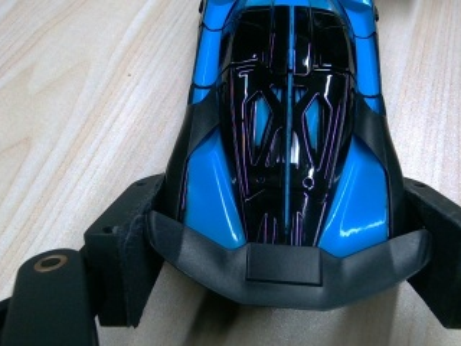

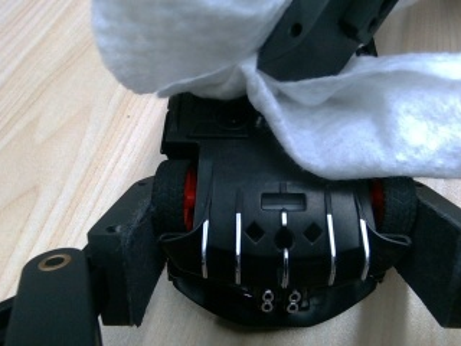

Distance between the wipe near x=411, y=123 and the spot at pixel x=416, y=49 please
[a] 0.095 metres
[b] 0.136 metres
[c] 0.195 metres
a

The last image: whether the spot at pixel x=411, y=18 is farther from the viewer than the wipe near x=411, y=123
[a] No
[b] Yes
b

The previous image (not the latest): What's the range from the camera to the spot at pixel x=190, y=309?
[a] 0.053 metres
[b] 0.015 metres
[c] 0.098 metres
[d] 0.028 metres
c

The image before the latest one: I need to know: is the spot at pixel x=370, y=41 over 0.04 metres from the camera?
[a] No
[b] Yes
b

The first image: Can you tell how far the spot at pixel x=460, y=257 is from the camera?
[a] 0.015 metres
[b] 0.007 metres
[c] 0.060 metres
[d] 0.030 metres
c

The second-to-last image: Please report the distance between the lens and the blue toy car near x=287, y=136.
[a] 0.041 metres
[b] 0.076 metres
b

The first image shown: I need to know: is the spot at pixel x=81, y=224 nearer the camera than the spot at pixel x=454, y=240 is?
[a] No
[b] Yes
a

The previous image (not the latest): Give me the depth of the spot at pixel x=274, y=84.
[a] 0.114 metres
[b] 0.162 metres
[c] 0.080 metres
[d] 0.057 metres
c

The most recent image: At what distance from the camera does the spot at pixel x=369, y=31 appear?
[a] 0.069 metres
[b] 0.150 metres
a

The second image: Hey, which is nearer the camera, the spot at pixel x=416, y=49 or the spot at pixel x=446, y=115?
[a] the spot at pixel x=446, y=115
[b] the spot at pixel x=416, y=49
a

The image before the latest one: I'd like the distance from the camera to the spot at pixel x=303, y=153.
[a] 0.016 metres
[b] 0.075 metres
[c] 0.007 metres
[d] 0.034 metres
b

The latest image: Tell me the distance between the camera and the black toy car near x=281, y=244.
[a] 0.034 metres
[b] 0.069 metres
b

